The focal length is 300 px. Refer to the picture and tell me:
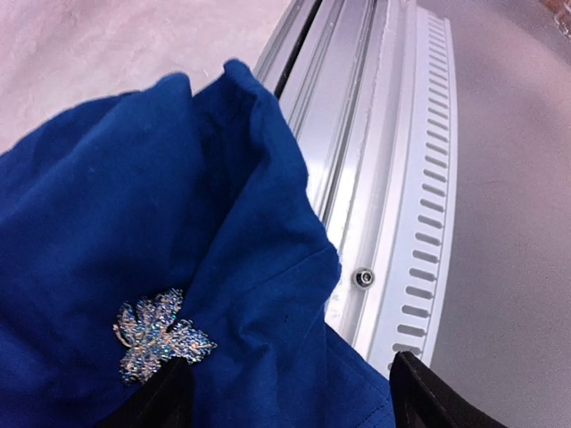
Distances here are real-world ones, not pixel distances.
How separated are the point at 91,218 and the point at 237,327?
6.1 centimetres

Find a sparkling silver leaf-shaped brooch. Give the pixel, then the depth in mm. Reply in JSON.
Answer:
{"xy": [161, 337], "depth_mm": 100}

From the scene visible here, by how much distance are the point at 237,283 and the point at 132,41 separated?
0.203 metres

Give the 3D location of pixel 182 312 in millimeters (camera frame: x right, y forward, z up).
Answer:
(-37, 106, -37)

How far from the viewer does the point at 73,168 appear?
8.7 cm

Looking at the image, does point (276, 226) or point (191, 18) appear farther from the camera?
point (191, 18)

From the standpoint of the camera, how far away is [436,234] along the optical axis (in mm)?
171

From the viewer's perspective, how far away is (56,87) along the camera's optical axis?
0.175m

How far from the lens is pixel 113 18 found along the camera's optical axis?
20.2 cm

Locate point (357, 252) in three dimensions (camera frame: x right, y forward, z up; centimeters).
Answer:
(3.8, 16.2, -2.2)

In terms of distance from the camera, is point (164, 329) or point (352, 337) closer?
point (164, 329)

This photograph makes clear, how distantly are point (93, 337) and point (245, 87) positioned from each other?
0.363 feet

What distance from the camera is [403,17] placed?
23.6cm

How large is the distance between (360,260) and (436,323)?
5.9 centimetres

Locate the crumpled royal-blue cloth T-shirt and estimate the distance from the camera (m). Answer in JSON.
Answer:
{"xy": [107, 205], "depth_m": 0.091}

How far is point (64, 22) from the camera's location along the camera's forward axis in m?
0.198

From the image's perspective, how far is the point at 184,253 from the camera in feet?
0.375

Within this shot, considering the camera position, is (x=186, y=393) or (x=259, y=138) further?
(x=259, y=138)

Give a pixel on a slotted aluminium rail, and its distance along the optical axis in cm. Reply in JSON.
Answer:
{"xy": [393, 178], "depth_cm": 17.9}

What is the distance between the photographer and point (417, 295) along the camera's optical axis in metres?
0.159
